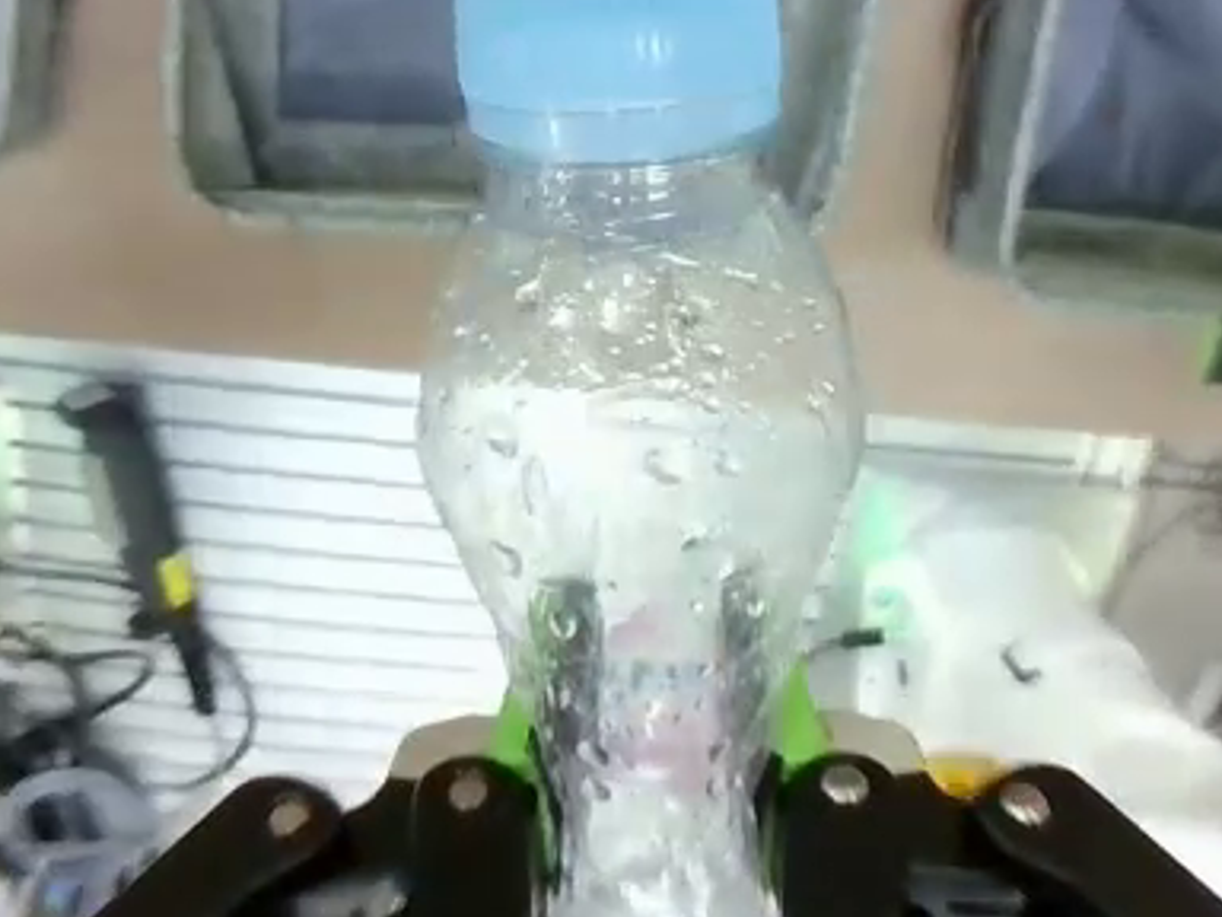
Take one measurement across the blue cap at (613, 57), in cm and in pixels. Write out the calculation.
Real span ≈ 2.9 cm
Edge pixels: (459, 64), (781, 50)
Span in the image = √((781 − 459)² + (64 − 50)²) = 322 px
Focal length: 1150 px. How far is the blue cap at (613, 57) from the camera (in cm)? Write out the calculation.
Distance from the camera = focal length × real span / span in the image = 1150 × 2.9 / 322 = 10.4 cm
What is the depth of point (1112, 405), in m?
0.634
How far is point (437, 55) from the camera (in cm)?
51.6
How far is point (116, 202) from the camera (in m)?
0.529
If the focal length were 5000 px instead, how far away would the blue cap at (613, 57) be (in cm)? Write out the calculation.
Distance from the camera = focal length × real span / span in the image = 5000 × 2.9 / 322 = 45.0 cm
